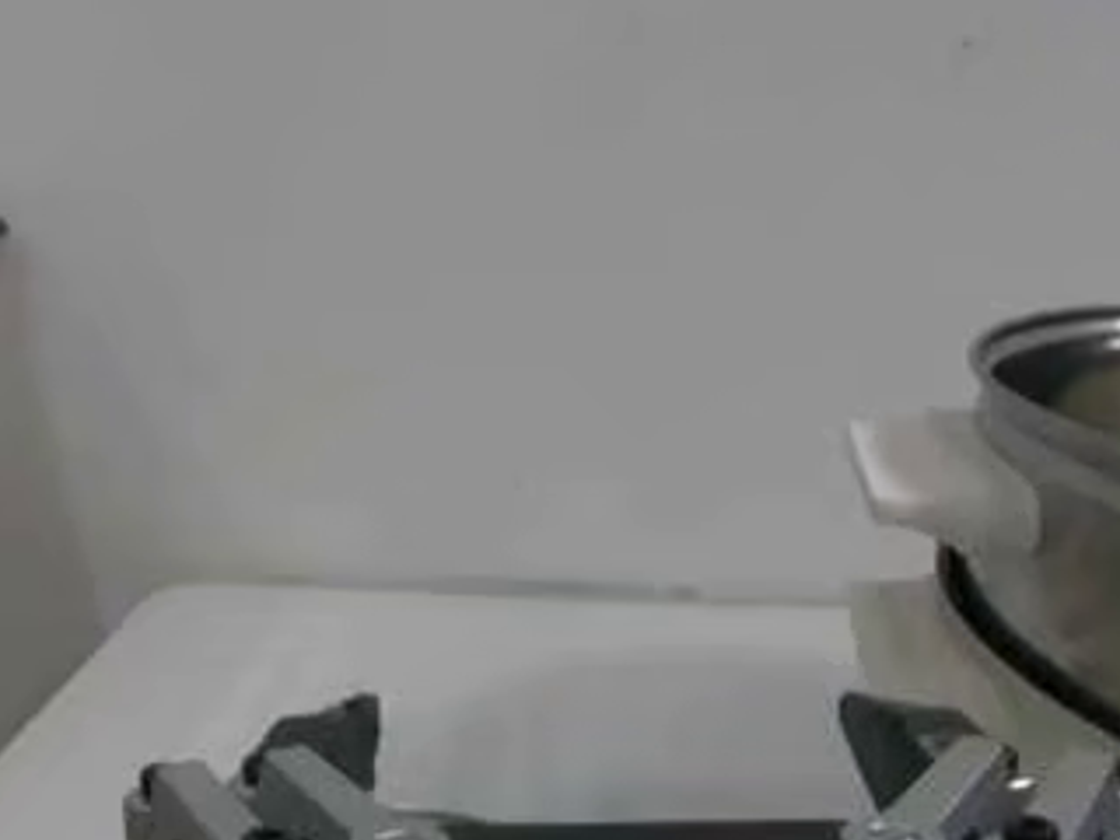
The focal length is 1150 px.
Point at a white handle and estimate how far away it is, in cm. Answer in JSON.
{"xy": [943, 488], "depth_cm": 32.2}
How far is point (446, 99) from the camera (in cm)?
63.4
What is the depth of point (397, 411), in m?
0.694
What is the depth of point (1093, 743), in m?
0.289
